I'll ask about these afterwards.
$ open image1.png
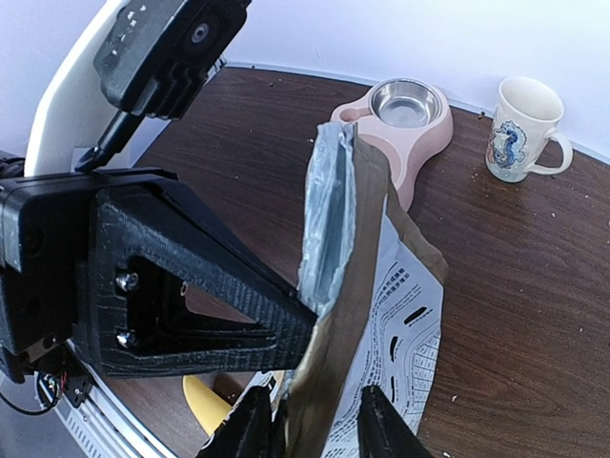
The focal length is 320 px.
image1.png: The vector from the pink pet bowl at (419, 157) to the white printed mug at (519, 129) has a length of 158 millimetres.
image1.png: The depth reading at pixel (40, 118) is 74 millimetres.
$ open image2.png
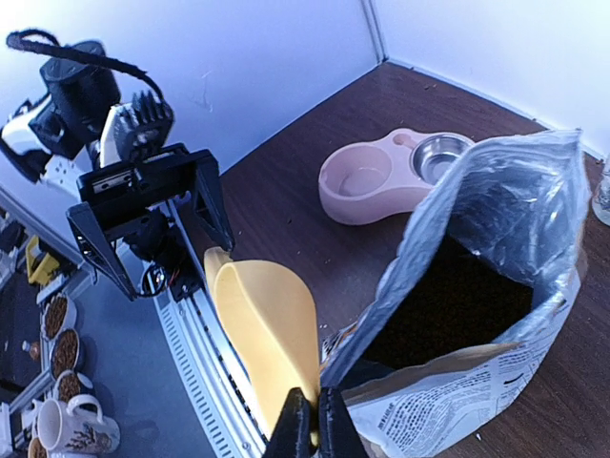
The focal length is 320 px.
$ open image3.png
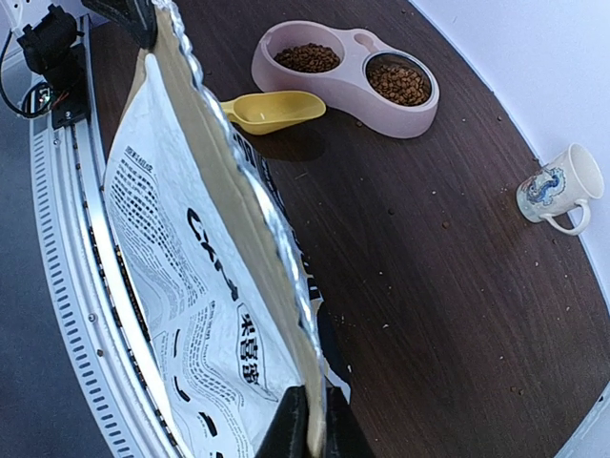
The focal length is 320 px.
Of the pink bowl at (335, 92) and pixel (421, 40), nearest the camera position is the pink bowl at (335, 92).
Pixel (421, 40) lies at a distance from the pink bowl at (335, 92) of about 307 millimetres.
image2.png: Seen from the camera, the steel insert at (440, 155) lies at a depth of 537 millimetres.
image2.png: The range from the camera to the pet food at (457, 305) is 359 millimetres.
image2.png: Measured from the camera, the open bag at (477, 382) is 197 millimetres away.
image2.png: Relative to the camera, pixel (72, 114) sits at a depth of 214 millimetres.
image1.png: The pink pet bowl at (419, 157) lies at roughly 455 millimetres from the camera.
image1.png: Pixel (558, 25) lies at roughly 312 millimetres from the camera.
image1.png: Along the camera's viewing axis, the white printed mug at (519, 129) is 334 millimetres out.
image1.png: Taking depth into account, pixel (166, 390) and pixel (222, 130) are 478 millimetres apart.
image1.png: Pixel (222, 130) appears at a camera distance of 609 millimetres.
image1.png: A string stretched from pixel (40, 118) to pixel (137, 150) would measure 646 millimetres.
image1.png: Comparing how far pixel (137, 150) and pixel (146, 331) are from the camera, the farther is pixel (137, 150).
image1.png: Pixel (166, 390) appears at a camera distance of 381 millimetres.
